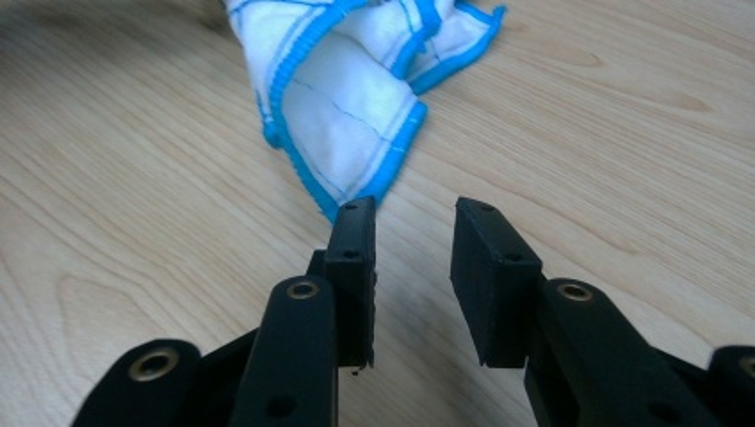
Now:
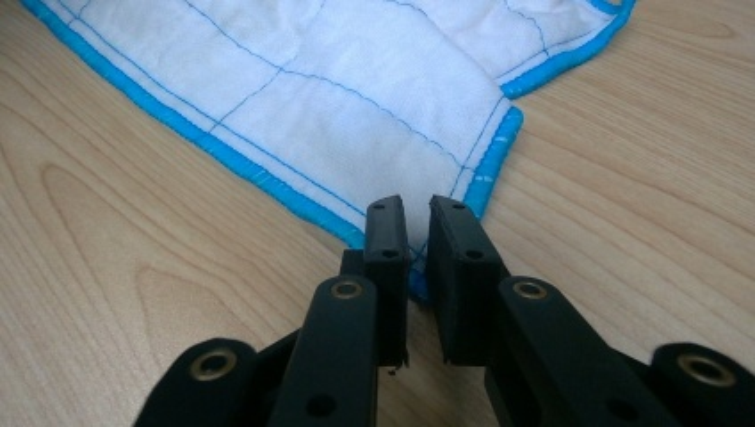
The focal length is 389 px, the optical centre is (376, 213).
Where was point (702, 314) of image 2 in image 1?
hidden
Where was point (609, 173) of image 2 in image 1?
[483, 183]
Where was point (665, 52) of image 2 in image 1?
[542, 78]
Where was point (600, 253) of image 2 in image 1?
hidden
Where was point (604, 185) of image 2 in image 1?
[477, 194]
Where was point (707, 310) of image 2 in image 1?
hidden
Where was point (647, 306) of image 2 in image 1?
hidden
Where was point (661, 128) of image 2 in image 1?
[531, 144]
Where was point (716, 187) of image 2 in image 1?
[568, 194]
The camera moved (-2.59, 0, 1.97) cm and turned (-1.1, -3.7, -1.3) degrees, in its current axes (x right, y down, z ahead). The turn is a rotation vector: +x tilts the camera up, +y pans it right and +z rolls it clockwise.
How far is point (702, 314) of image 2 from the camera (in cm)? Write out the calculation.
Match in image 1: hidden, so can't triangulate
Depth ≈ 10.4 cm
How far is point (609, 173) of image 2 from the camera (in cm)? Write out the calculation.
Match in image 1: (483, 183)
Lens distortion: small
Without the rotation = (483, 183) rotated by (1.1, 3.7, 1.3) degrees = (512, 178)
Disparity in x = 512 - 609 = -97 px
Pixels from centre = 512 - 376 = 136 px
Depth = (focal length * move right - pixels from centre * move ahead) / disparity = (389 * (-2.59) - 136 * 1.97) / (-97) = (-1007.51 - 267.92) / (-97) = -1275.43 / (-97) = 13.1 cm
